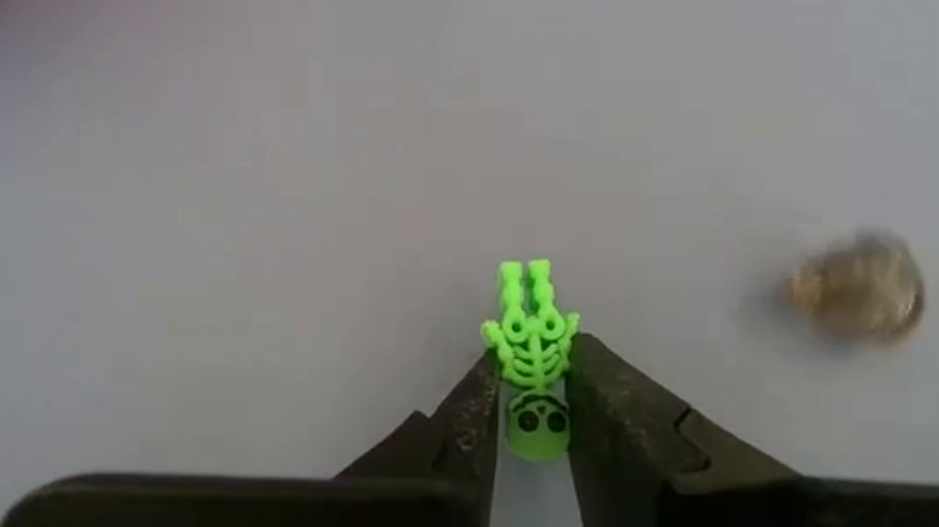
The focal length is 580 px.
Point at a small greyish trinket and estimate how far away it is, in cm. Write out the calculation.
Location: (855, 288)
Endpoints: (835, 245), (884, 342)
Apparent size = sqrt((884 - 835)**2 + (342 - 245)**2) = 109 px
Physical size ~ 2.2 cm
Depth = focal length * physical size / apparent size = 580 * 2.2 / 109 = 11.7 cm
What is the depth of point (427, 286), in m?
0.125
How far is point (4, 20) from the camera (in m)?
0.145
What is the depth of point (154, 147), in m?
0.134
